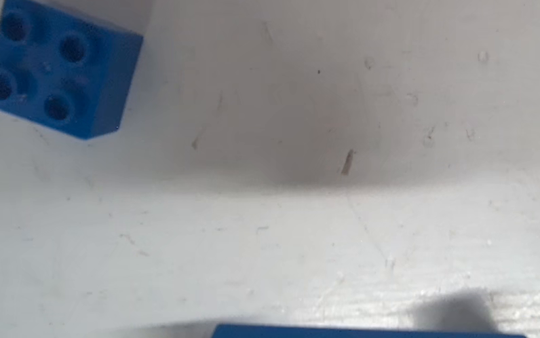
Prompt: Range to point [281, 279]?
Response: Roughly 16.6 cm

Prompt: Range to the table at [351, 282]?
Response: Roughly 16.1 cm

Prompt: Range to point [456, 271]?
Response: Roughly 15.4 cm

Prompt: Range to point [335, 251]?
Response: Roughly 16.0 cm

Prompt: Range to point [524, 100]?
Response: Roughly 13.7 cm

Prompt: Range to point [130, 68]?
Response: Roughly 15.7 cm

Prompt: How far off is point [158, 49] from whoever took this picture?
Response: Roughly 15.7 cm

